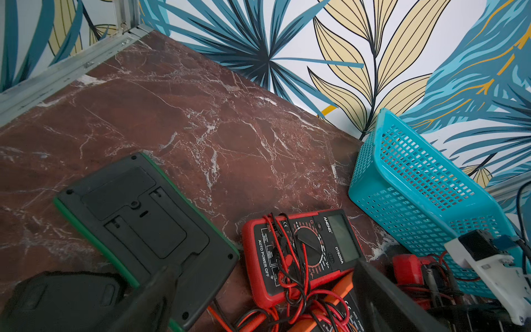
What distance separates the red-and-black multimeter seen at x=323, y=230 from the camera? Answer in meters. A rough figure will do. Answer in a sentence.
From the lens, the red-and-black multimeter seen at x=323, y=230 is about 0.27 m away.
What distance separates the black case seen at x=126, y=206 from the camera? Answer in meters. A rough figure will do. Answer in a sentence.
From the lens, the black case seen at x=126, y=206 is about 0.18 m away.
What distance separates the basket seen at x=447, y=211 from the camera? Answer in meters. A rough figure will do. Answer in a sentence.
From the lens, the basket seen at x=447, y=211 is about 0.49 m away.
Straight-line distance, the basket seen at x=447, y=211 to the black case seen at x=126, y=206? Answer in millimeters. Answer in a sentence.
The direct distance between the basket seen at x=447, y=211 and the black case seen at x=126, y=206 works out to 692 mm.
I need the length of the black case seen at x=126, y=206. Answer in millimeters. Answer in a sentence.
Taking its longest dimension, the black case seen at x=126, y=206 measures about 166 mm.
